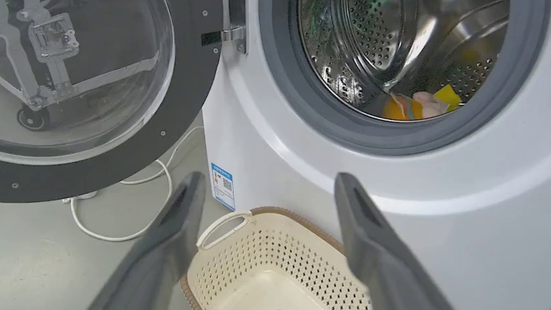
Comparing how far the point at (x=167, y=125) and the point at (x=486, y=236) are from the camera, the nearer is the point at (x=486, y=236).
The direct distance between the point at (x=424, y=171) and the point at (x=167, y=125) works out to 37 centimetres.
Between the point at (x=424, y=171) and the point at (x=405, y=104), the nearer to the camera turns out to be the point at (x=424, y=171).
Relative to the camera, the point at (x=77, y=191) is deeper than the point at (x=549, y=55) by 17 centimetres.
